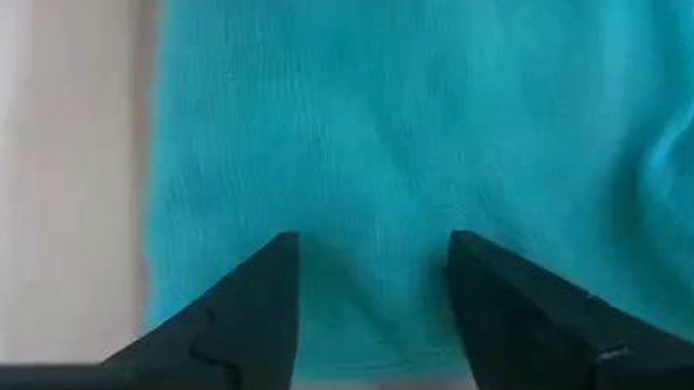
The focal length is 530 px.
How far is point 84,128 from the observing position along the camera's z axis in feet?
0.419

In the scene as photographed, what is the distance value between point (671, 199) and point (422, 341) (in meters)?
0.068

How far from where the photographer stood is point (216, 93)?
0.128 m

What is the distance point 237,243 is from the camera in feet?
0.394

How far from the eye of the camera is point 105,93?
13.1 centimetres

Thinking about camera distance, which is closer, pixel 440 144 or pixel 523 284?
pixel 523 284

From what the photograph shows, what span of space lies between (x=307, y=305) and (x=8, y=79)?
0.313 ft

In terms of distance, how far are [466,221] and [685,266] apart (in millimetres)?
51

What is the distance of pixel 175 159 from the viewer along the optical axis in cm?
12.4

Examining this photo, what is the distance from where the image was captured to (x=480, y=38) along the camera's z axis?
136 millimetres

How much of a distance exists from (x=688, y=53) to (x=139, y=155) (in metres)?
0.141

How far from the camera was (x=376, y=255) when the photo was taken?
120 mm

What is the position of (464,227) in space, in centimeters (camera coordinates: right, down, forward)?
(2.7, 0.7, 12.4)

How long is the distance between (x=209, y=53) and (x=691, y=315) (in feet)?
0.423

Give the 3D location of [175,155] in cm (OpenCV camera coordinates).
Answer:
(-4.1, -0.9, 12.4)

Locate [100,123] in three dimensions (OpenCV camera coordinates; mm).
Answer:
(-61, -18, 128)

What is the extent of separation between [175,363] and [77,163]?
0.282 ft

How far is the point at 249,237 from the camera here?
120mm

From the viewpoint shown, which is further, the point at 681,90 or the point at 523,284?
the point at 681,90

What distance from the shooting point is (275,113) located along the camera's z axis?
0.419 feet
